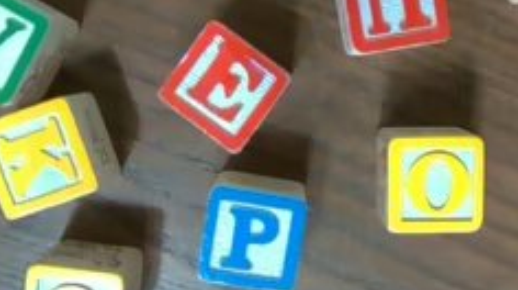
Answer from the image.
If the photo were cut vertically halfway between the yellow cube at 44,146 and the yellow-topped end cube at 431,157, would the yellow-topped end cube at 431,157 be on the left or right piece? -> right
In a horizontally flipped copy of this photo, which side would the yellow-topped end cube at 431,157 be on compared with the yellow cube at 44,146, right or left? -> left
